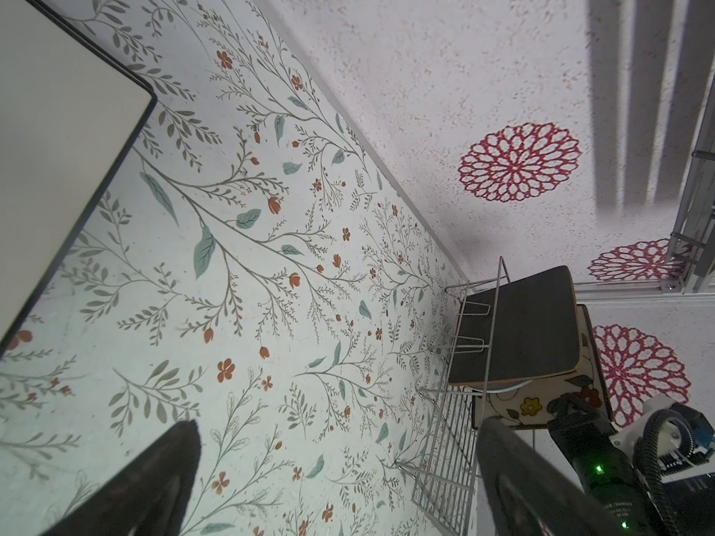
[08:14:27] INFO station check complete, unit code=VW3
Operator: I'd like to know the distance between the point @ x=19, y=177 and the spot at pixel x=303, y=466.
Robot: 301 millimetres.
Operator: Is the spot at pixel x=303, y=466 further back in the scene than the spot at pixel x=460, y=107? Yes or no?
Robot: No.
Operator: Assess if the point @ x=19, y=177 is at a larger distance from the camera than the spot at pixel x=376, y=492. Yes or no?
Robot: No.
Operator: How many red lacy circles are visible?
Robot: There are three red lacy circles.
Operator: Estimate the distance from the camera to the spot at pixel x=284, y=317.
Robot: 295 millimetres.
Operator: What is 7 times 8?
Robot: 56
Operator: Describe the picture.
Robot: A tilted view shows a pale surface with a leafy floral pattern, a wire rack holding a dark panel, red lacy circles, and dark machinery with small green lights.
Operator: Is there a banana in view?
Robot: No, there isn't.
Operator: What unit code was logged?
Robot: VW3
